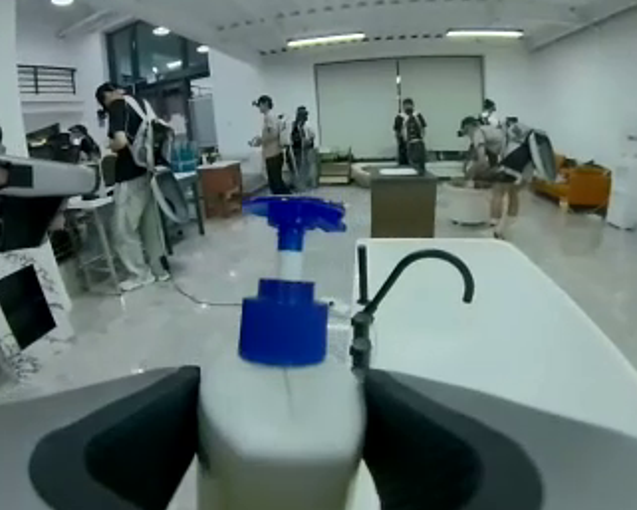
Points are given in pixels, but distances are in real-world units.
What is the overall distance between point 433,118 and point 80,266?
586.1cm

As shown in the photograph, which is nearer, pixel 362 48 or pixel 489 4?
pixel 489 4

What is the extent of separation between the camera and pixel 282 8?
10.525ft

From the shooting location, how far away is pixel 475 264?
1.169 meters

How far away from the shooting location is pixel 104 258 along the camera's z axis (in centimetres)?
228.8

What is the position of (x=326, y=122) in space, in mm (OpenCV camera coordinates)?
(194, -2591, 5511)

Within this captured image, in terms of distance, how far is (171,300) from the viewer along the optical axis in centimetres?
203.6

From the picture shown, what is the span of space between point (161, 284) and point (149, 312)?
1.420 feet

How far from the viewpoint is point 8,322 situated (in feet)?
3.532

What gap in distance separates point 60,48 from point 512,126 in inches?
412.28

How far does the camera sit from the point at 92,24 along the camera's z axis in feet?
17.280

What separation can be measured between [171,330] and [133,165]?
1201mm

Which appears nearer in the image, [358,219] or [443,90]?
[358,219]

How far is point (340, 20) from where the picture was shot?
149.84 inches

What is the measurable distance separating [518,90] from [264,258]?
211.39 inches

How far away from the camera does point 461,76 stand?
4.731 metres

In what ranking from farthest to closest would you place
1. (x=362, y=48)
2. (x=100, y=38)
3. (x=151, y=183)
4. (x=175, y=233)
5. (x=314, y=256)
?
(x=100, y=38) → (x=362, y=48) → (x=175, y=233) → (x=314, y=256) → (x=151, y=183)

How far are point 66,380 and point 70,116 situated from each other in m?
8.747

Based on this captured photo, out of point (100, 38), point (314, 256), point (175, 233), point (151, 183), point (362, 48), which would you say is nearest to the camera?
point (151, 183)

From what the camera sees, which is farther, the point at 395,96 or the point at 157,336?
the point at 395,96

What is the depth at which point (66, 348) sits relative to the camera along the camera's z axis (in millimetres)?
1440

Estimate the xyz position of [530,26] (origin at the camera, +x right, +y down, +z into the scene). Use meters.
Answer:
(3.420, -3.390, 3.417)

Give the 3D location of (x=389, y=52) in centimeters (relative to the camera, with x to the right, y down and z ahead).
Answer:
(140.6, -367.9, 477.9)
